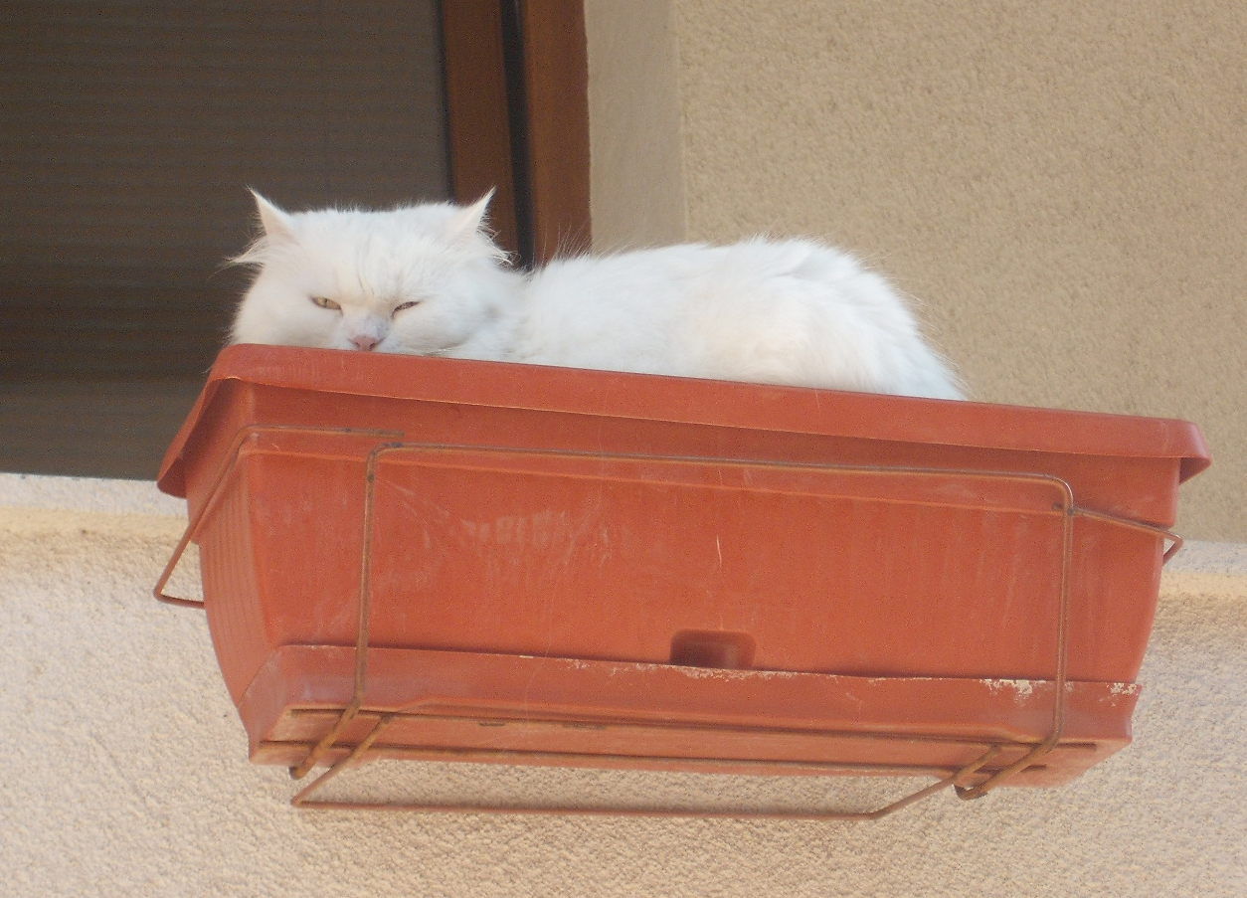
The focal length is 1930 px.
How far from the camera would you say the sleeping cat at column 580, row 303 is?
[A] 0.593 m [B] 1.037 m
B
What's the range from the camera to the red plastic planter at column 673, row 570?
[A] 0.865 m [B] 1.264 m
A
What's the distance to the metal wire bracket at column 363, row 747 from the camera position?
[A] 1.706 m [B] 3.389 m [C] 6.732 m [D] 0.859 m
D
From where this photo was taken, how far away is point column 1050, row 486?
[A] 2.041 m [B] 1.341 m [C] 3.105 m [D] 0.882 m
D
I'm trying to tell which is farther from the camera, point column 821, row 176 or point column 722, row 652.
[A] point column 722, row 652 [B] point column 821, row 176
B
